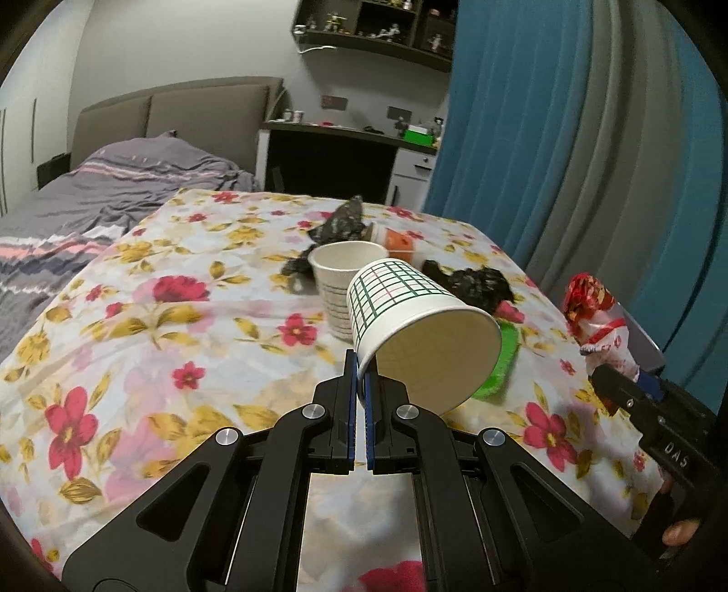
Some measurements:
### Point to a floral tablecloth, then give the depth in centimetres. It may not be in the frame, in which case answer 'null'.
(159, 318), 22.7 cm

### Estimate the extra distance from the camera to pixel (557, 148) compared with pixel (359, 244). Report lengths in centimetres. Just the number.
24.2

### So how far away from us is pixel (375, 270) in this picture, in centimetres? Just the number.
15.5

